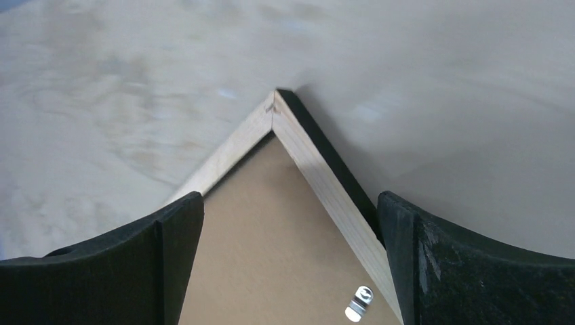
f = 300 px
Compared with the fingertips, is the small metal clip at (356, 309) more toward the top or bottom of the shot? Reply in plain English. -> The small metal clip at (356, 309) is nearer the bottom of the shot than the fingertips.
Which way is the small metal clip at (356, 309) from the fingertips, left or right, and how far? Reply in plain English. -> For the fingers to line up with the small metal clip at (356, 309), the hand should shift 3.8 centimetres to the right.
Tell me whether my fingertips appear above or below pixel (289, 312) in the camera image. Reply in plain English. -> The fingertips appear above pixel (289, 312) in the camera image.
